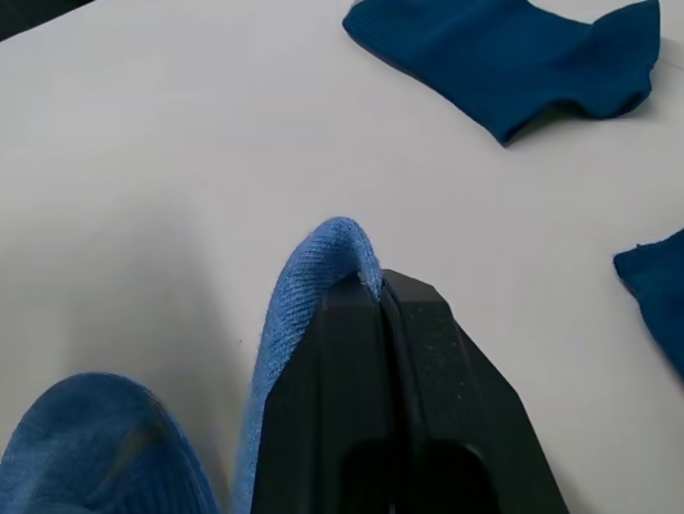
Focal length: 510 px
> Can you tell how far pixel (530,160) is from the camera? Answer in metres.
0.206m
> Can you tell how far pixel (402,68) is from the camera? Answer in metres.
0.277m
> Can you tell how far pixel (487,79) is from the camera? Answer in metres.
0.242m
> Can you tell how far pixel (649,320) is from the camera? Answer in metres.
0.150m
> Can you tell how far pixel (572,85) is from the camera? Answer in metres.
0.222m
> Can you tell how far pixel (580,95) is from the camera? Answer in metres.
0.215m
